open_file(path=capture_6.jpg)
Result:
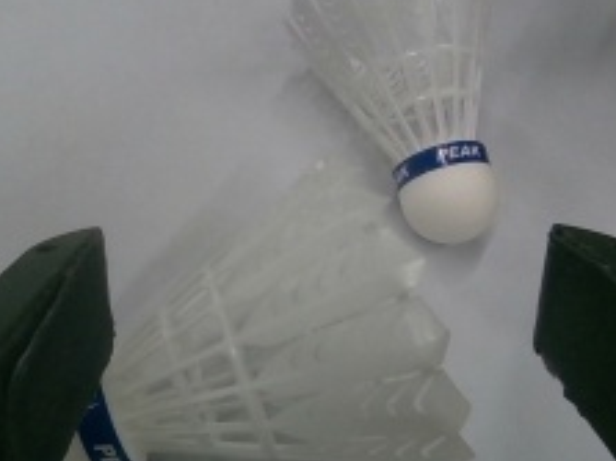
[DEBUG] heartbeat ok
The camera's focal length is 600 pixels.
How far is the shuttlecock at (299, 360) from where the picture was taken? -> Maybe 0.096m.
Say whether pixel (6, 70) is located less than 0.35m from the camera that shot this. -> yes
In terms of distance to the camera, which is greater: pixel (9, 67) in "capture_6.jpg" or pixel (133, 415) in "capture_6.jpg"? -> Pixel (9, 67) in "capture_6.jpg" is further away.
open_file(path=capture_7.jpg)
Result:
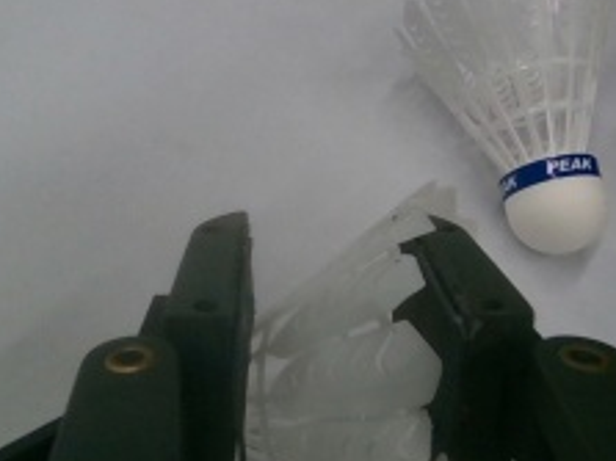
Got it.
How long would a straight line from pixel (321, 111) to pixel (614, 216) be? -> About 0.095m, straight-line.
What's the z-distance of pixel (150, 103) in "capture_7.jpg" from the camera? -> Roughly 0.190m.
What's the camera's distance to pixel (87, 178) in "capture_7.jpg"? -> Close to 0.171m.
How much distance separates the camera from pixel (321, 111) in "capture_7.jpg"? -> Looks like 0.197m.
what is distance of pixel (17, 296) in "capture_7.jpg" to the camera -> Its depth is about 0.148m.
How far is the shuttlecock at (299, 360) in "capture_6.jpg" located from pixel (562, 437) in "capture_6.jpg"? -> Somewhere around 0.086m.
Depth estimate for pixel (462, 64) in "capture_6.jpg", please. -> I'd estimate 0.162m.
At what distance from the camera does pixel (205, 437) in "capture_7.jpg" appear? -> Its depth is about 0.079m.
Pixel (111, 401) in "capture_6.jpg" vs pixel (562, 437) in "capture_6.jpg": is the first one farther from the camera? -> no
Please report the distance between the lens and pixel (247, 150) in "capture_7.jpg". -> Close to 0.185m.
